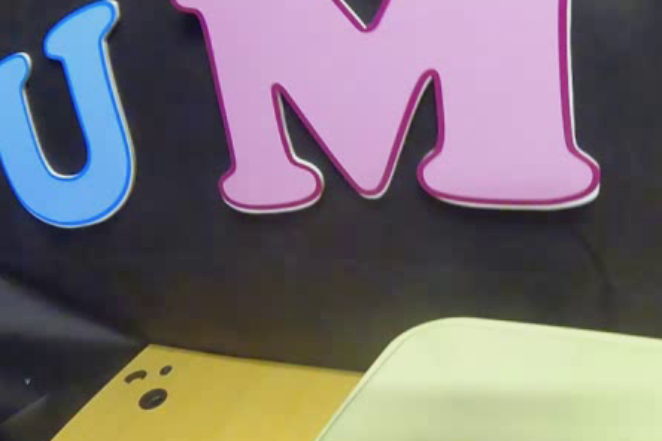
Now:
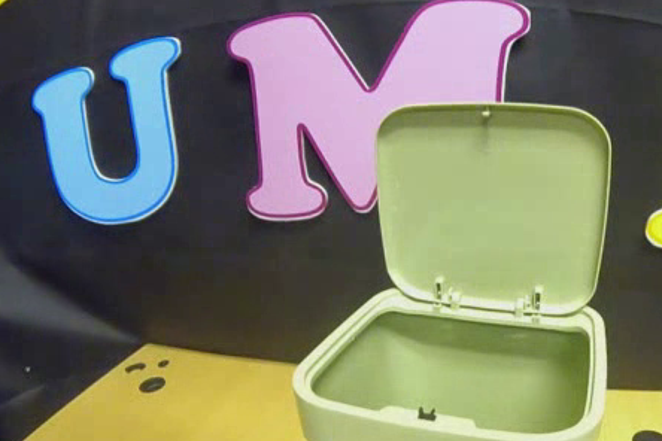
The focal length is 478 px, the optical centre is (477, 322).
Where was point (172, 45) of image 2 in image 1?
[108, 9]
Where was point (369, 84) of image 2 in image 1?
[366, 22]
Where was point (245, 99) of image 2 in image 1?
[200, 60]
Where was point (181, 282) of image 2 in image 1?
[167, 287]
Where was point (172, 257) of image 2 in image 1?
[152, 257]
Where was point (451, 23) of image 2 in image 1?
out of view
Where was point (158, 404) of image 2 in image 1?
[164, 418]
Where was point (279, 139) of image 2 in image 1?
[250, 107]
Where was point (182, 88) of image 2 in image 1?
[126, 59]
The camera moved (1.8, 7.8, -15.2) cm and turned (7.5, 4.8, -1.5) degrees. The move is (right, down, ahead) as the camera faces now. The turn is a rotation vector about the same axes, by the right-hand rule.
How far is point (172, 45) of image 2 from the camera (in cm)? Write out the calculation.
Match in image 1: (108, 9)
Lens distortion: too large to triangulate
Estimated depth ≈ 41.4 cm
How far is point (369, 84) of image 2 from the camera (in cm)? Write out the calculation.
Match in image 1: (366, 22)
Lens distortion: too large to triangulate
Estimated depth ≈ 46.0 cm
